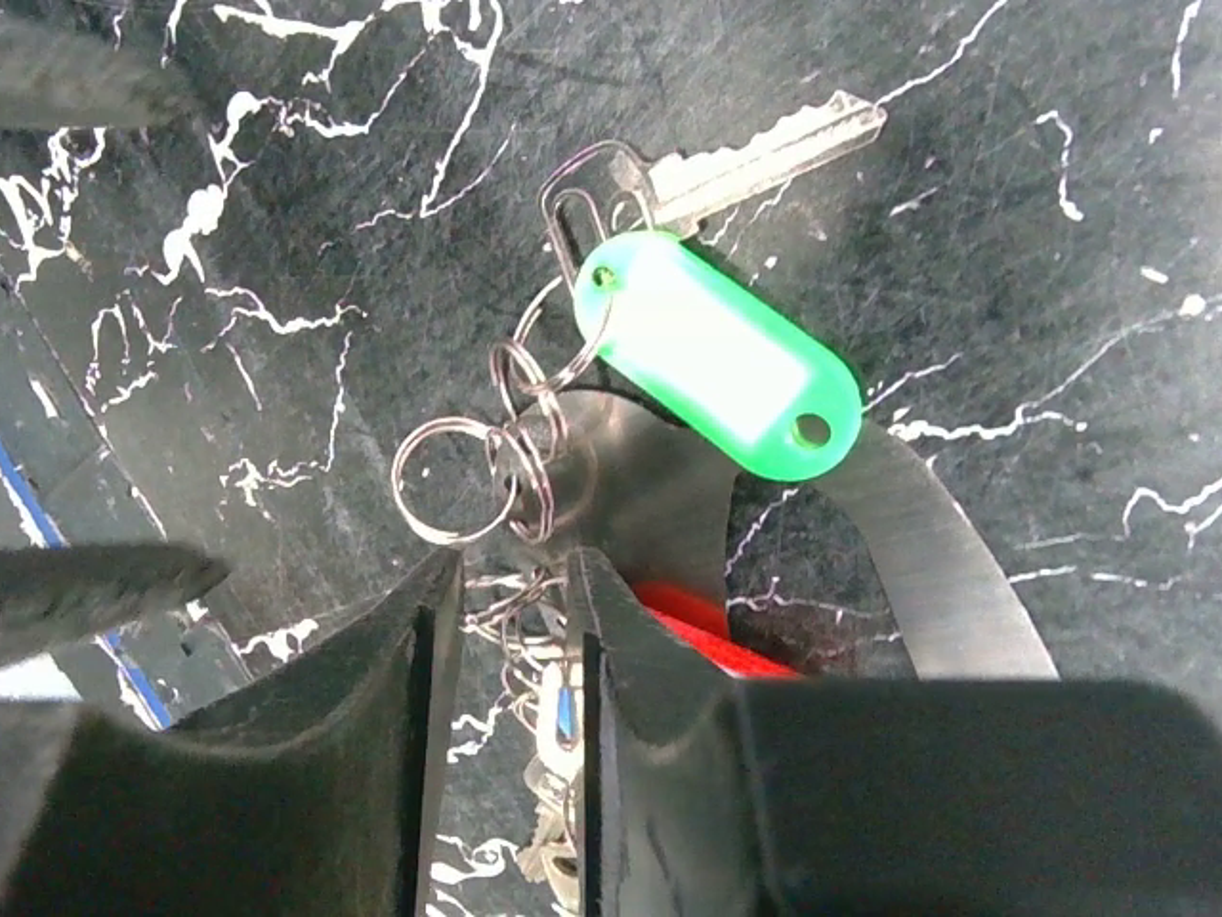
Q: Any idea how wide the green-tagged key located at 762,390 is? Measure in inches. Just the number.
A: 0.9
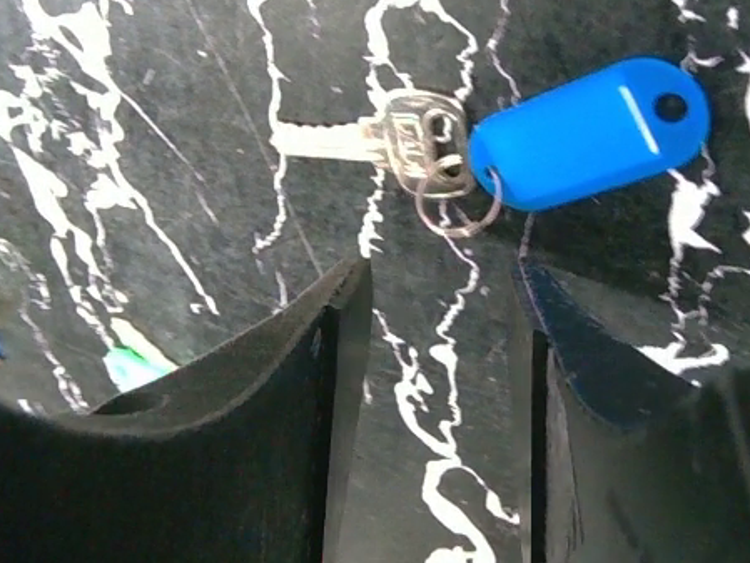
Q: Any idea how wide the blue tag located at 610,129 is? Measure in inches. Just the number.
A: 0.8
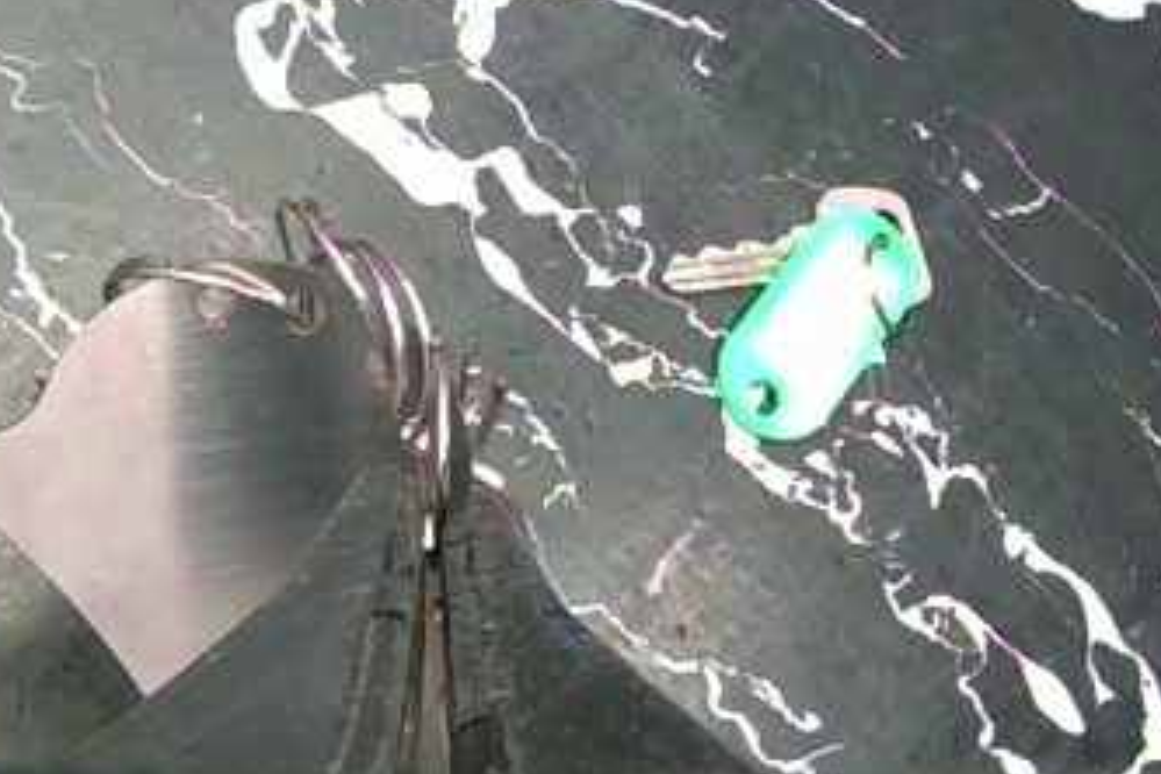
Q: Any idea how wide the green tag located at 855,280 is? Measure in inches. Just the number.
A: 0.9
